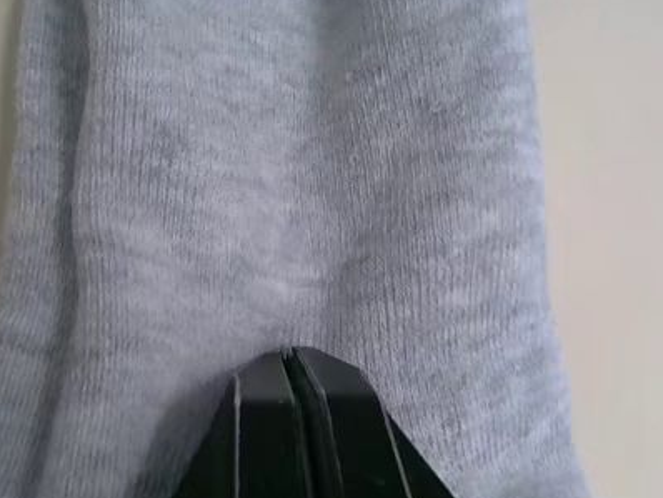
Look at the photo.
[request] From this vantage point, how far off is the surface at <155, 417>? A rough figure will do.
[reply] about 8 centimetres
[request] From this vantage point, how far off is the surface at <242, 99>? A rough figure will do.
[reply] about 11 centimetres
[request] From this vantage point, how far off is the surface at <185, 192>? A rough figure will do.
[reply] about 9 centimetres
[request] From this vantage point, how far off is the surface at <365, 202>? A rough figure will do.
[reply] about 11 centimetres
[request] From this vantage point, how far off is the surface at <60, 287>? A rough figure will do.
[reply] about 8 centimetres
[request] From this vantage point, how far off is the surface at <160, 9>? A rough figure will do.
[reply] about 10 centimetres
